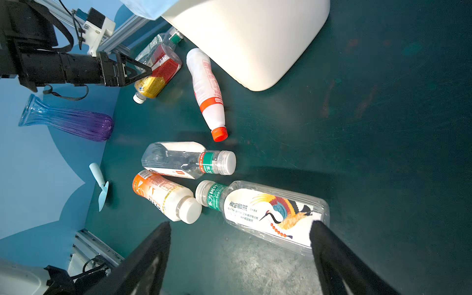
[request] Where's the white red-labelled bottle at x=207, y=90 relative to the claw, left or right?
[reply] left
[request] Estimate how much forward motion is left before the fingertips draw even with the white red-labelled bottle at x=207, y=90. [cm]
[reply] 28.0
